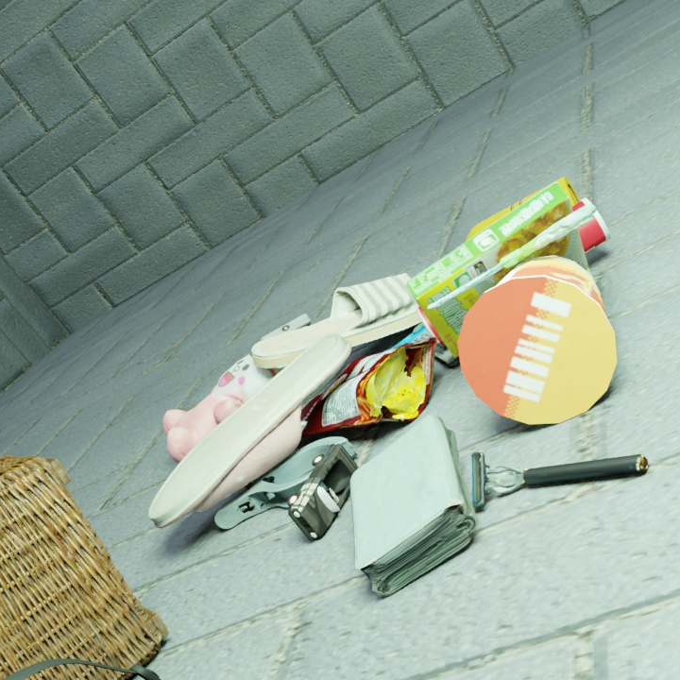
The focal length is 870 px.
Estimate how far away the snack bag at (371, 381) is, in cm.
94.4
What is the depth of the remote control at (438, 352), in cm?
97.7
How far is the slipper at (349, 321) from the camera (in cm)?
108.2
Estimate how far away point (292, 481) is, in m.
0.882
